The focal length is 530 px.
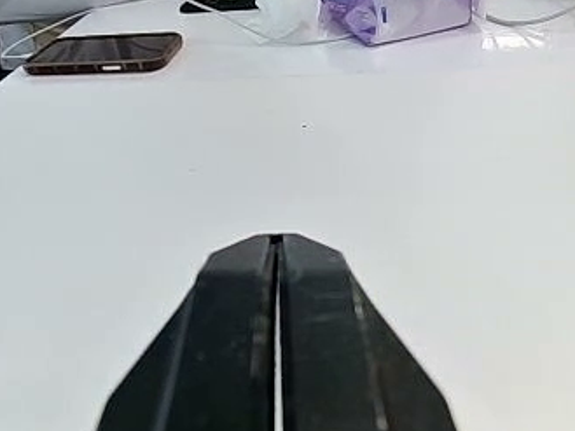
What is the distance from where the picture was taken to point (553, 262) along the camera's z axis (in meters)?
0.246

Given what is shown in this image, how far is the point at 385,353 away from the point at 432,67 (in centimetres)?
39.9

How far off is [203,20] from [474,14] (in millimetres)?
284

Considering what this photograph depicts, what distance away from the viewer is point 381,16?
0.463 m

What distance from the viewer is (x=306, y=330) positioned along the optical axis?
2.65 inches

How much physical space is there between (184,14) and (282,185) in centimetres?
38.3

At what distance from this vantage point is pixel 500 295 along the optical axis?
234 mm

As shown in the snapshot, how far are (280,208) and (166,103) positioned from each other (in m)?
0.181

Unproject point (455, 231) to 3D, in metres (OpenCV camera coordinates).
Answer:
(0.084, 0.008, 0.269)

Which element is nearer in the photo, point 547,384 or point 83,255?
point 547,384

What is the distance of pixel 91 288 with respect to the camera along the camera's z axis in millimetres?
262

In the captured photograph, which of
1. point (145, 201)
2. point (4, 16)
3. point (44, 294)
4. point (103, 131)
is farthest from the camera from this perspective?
point (4, 16)

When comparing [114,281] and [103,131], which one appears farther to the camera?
[103,131]

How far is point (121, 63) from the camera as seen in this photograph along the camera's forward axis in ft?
1.609

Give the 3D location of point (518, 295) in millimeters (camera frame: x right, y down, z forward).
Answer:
(100, 35, 233)

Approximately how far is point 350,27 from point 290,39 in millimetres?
57

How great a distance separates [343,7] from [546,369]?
39.7 cm

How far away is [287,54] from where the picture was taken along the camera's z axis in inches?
18.97

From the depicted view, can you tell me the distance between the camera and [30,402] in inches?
8.37

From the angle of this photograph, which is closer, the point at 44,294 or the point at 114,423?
the point at 114,423

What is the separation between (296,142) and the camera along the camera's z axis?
35.6 cm

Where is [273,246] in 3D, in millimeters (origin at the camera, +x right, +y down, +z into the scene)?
(-2, 5, 90)

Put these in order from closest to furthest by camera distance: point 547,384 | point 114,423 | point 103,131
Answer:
point 114,423 → point 547,384 → point 103,131
